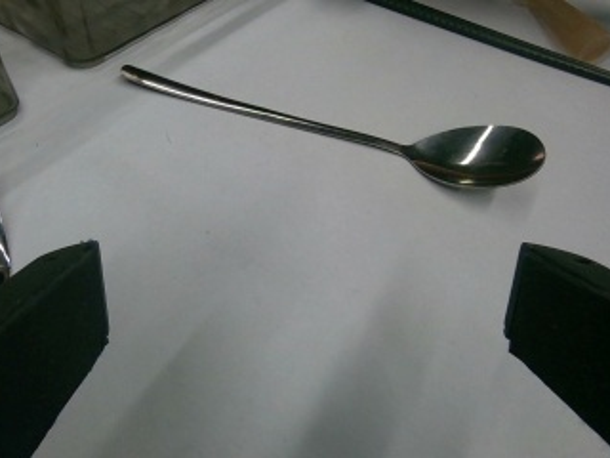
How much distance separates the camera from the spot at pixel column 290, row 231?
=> It's roughly 15.2 centimeters from the lens.
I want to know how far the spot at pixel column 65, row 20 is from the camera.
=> Around 16.4 centimeters.
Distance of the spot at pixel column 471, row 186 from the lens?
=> That's 17.4 centimeters.
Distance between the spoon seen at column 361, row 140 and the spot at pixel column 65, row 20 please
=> Roughly 13.5 centimeters.
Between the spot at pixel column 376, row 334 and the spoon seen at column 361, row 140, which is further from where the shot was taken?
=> I'd go with the spoon seen at column 361, row 140.
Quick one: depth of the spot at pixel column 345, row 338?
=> 13.3 centimeters or so.
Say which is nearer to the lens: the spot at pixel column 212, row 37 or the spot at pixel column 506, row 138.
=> Closer: the spot at pixel column 506, row 138
